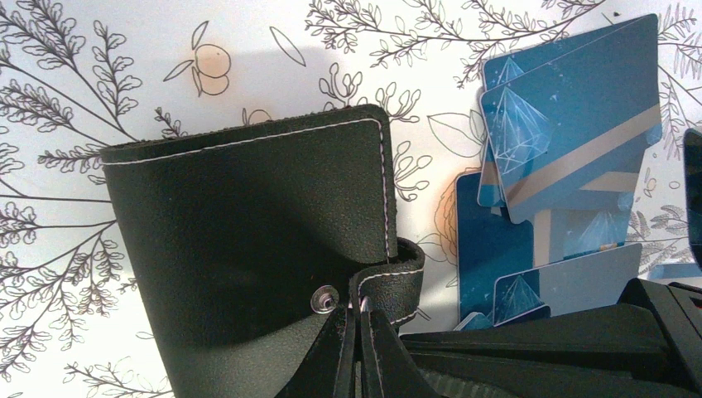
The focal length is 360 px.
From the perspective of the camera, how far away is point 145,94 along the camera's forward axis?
0.096 meters

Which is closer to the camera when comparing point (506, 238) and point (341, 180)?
point (341, 180)

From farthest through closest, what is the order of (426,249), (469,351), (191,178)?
1. (426,249)
2. (469,351)
3. (191,178)

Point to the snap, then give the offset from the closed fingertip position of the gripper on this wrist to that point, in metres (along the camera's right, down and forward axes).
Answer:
[325, 299], offset (-0.010, -0.005, 0.010)

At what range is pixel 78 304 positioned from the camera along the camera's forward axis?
103 millimetres

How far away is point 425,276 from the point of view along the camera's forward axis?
13.9 cm

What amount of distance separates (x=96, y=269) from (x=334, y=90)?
87mm

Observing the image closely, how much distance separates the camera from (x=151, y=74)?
0.312 ft

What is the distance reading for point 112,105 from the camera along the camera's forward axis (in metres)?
0.094

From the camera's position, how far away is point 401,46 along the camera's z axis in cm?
11.5

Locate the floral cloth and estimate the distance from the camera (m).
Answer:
[74,75], 0.090 m

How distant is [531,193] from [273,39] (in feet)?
0.364

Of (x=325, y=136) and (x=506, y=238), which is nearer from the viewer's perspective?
(x=325, y=136)

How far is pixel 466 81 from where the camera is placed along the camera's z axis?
0.125 meters

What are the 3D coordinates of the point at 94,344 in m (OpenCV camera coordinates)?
(-0.078, 0.044, 0.107)

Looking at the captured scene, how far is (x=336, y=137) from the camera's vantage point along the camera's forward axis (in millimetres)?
98

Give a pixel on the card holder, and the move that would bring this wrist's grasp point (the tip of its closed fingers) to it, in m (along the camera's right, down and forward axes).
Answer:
(248, 232), offset (-0.029, -0.025, -0.002)

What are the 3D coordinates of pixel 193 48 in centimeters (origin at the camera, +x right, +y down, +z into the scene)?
(-4.3, -4.1, 9.7)

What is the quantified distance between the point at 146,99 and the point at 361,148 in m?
0.060

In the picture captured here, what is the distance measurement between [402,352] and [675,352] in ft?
0.280
